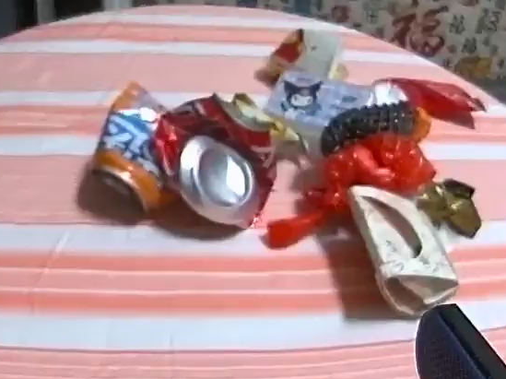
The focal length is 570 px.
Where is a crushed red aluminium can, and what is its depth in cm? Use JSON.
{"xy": [217, 172], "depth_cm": 38.5}
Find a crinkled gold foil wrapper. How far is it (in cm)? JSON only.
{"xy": [453, 205], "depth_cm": 40.2}
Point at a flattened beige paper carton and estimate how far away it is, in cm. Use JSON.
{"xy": [402, 255], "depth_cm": 32.9}
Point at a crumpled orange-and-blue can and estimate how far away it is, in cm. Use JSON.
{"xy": [125, 154], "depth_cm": 39.2}
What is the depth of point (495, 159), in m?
0.496
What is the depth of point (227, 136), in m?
0.397
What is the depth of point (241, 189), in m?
0.389
